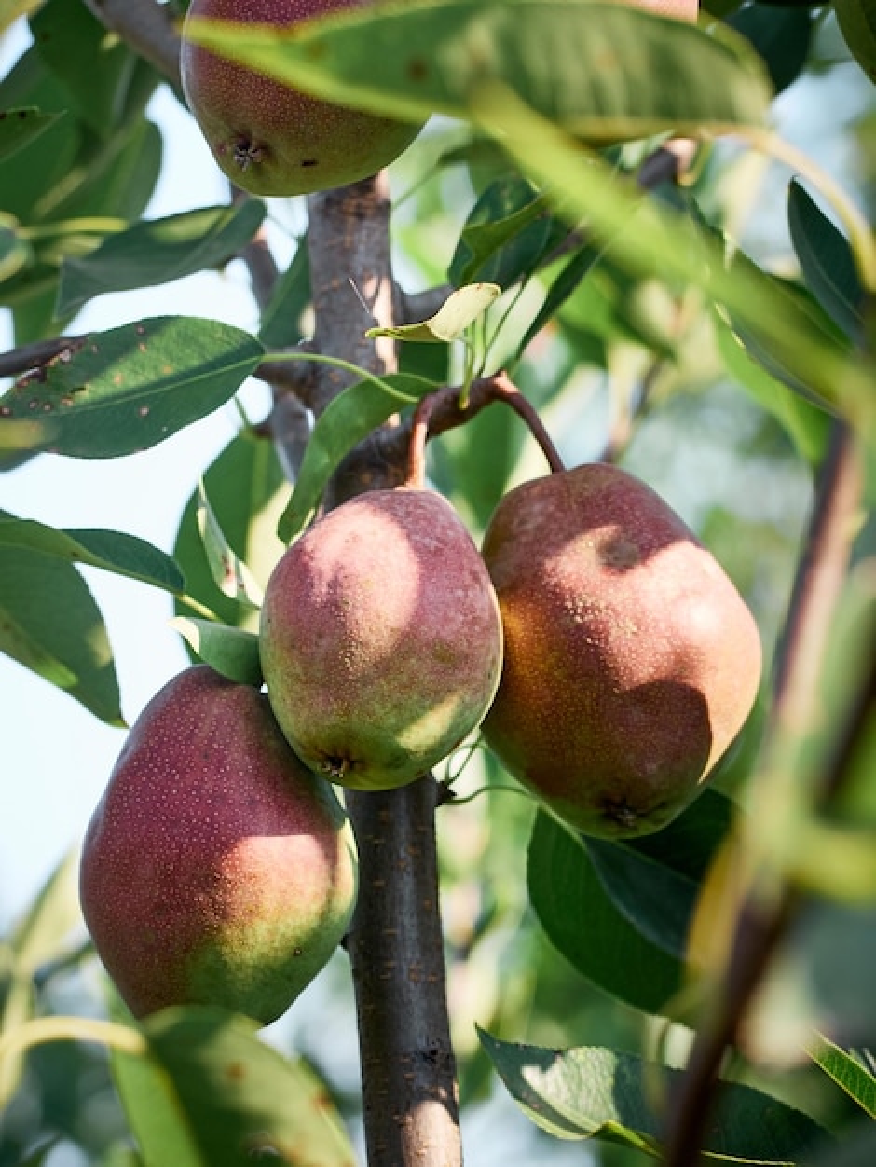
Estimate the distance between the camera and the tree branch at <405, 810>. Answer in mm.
Estimated at 631 mm.

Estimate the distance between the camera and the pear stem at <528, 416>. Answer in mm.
Estimated at 663 mm.

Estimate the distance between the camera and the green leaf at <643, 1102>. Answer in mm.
Estimated at 579 mm.

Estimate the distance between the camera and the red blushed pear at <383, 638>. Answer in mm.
Estimated at 561 mm.

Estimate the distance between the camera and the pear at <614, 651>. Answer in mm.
Estimated at 597 mm.

